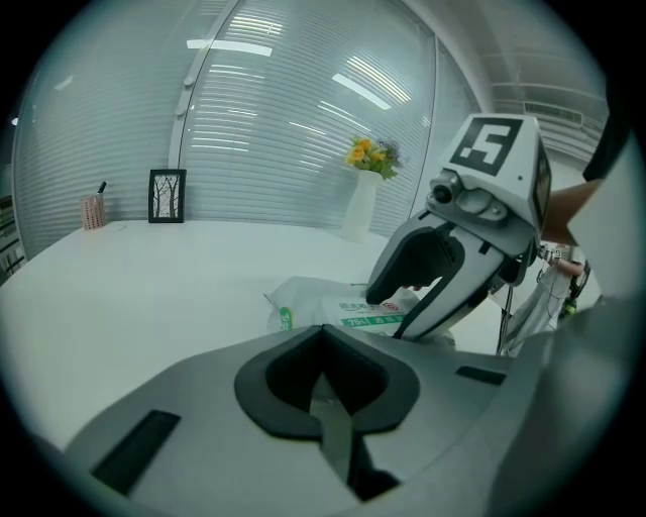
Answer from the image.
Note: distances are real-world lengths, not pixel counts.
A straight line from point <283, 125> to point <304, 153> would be 11.9 centimetres long.
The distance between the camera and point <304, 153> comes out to 47.1 centimetres.
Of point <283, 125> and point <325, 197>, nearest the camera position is point <283, 125>.
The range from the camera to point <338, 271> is 30.3 centimetres.
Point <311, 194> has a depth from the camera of 54.9 centimetres.
